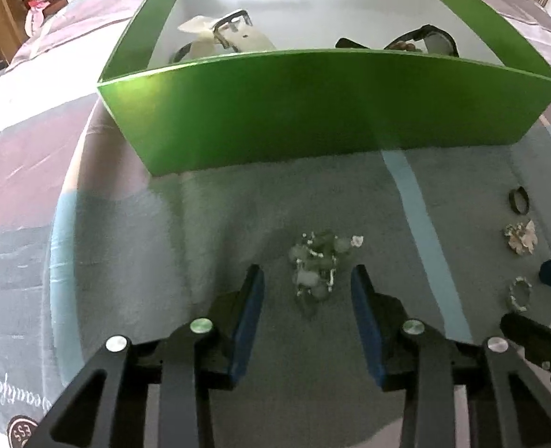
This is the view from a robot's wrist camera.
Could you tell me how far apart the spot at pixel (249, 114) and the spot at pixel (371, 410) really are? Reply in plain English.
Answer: Somewhere around 148 millimeters.
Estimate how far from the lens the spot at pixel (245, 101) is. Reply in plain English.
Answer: 117 millimeters, roughly.
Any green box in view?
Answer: Yes.
